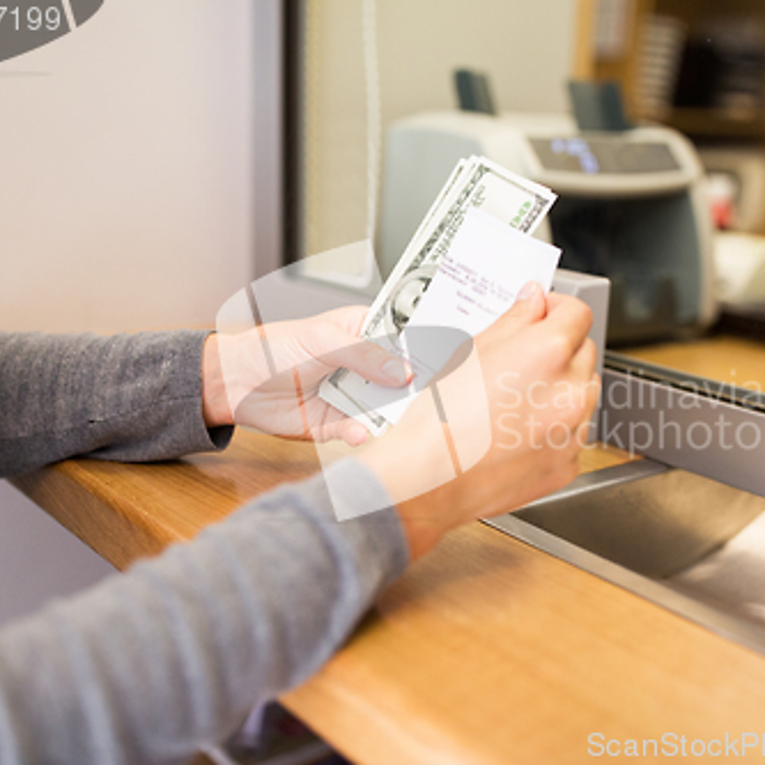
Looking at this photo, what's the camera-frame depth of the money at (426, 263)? about 57.0 cm
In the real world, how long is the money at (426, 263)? about 15.2 cm
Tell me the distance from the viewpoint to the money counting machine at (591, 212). about 85.2 cm
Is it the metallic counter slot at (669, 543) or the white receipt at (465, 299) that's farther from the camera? the metallic counter slot
